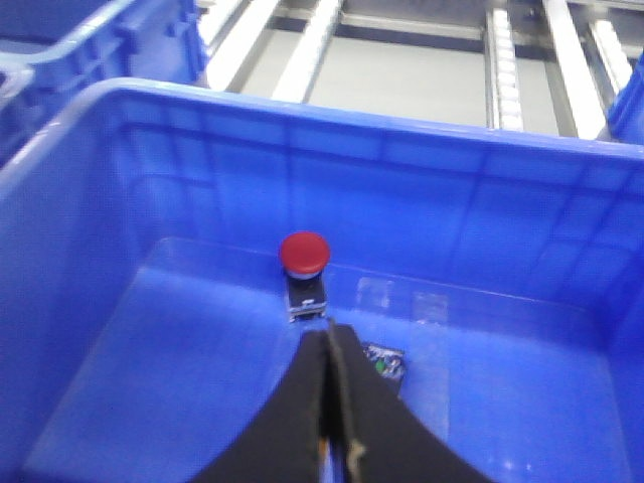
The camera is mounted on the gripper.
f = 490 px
Which one is deeper in the image, the surface at (475,295) or the red button @ (304,254)?
a: the surface at (475,295) b: the red button @ (304,254)
=> a
Looking at this photo, what's the depth of the surface at (225,141)?
a: 55 centimetres b: 15 centimetres c: 36 centimetres d: 23 centimetres
=> c
Which lies at the greater depth: the surface at (185,438) or the surface at (231,190)?
a: the surface at (185,438) b: the surface at (231,190)
=> b
How far is the red button @ (304,254) to the surface at (231,190)?
a: 9 centimetres b: 3 centimetres c: 5 centimetres d: 15 centimetres
=> a
From this vantage point, how far off is the surface at (232,350)?
a: 18 centimetres b: 4 centimetres c: 8 centimetres d: 38 centimetres
=> d
What depth would a depth sensor at the camera report for the surface at (6,88)?
a: 33 centimetres b: 53 centimetres
=> a
does the surface at (36,75) exceed 20 centimetres in distance from the camera
a: Yes b: No
=> a
